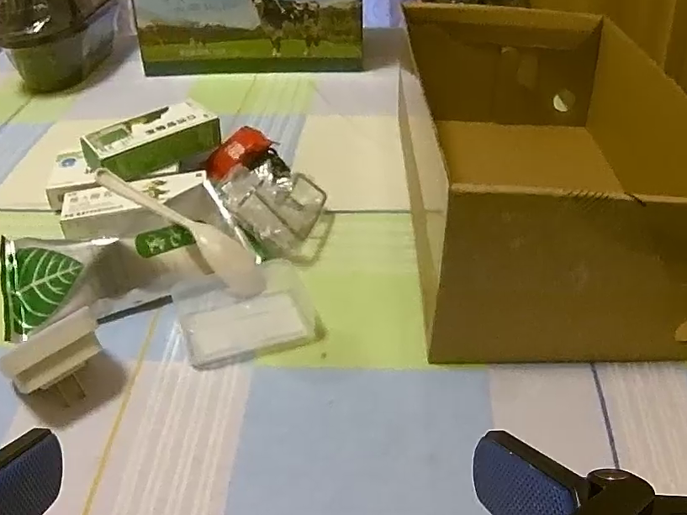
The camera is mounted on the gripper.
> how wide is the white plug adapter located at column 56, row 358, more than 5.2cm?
no
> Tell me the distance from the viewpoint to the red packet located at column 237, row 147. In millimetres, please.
561mm
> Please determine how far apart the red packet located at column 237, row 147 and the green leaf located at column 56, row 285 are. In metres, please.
0.219m
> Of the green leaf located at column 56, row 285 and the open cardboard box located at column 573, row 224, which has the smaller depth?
the open cardboard box
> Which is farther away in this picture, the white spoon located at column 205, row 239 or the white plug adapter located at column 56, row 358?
the white spoon
